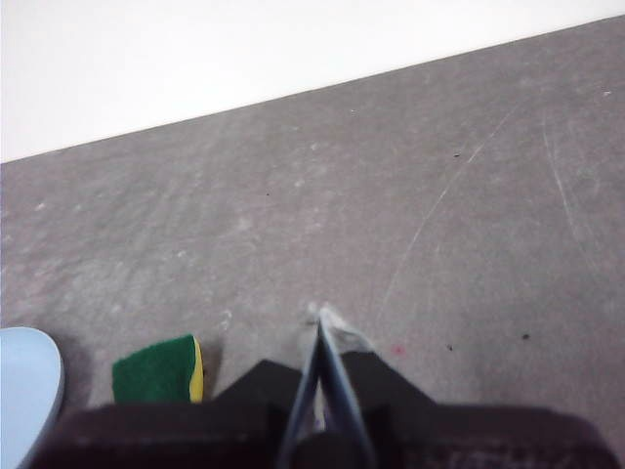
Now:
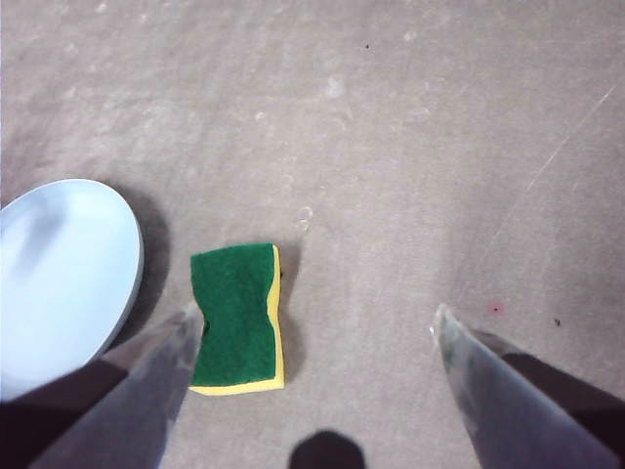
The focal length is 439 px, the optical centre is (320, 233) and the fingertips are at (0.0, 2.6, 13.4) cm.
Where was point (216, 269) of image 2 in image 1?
[138, 366]
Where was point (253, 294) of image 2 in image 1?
[175, 384]
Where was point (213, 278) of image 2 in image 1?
[134, 376]
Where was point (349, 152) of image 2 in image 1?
[260, 264]
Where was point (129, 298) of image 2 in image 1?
[46, 422]
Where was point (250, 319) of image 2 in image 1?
[172, 403]
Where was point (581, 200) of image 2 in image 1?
[444, 258]
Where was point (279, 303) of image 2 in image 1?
[203, 395]
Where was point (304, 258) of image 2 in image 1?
[225, 352]
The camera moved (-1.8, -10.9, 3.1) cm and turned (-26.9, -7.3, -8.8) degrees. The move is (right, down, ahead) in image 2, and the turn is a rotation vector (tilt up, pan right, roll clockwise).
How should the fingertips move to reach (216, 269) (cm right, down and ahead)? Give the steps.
Same point in image 1: (138, 366)
Lens distortion: small
Corrected for the turn = (138, 366) rotated by (26.9, 7.3, 8.8) degrees = (202, 131)
Parallax in y = 131 − 269 = -138 px
Pixels from centre = 131 − 233 = -102 px
Depth = (focal length × move down − pixels from centre × move ahead) / parallax = (439 × (-10.9) − (-102) × 3.1) / (-138) = (-4785.1 − (-316.2)) / (-138) = -4468.9 / (-138) = 32.4 cm
Right of the camera = (x − centre x) × depth / focal length = (216 − 320) × 32.4 / 439 = -7.7 cm
Down from the camera = (y − centre y) × depth / focal length = (269 − 233) × 32.4 / 439 = 2.7 cm
From the fingertips = (right, down, depth) − fingertips = (-7.7, 2.7, 32.4) − (0.0, 2.6, 13.4) = (-7.7, 0.1, 19.0) cm
Would closing now pinch that exact spot? no
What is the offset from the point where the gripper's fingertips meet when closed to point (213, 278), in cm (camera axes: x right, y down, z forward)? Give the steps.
Same point in image 1: (134, 376)
Lens distortion: small
Corrected for the turn = (134, 376) rotated by (26.9, 7.3, 8.8) degrees = (198, 140)
Parallax in y = 140 − 278 = -138 px
Pixels from centre = 140 − 233 = -93 px
Depth = (focal length × move down − pixels from centre × move ahead) / parallax = (439 × (-10.9) − (-93) × 3.1) / (-138) = (-4785.1 − (-288.3)) / (-138) = -4496.8 / (-138) = 32.6 cm
Right of the camera = (x − centre x) × depth / focal length = (213 − 320) × 32.6 / 439 = -7.9 cm
Down from the camera = (y − centre y) × depth / focal length = (278 − 233) × 32.6 / 439 = 3.3 cm
From the fingertips = (right, down, depth) − fingertips = (-7.9, 3.3, 32.6) − (0.0, 2.6, 13.4) = (-7.9, 0.7, 19.2) cm
Would closing now pinch that exact spot? no
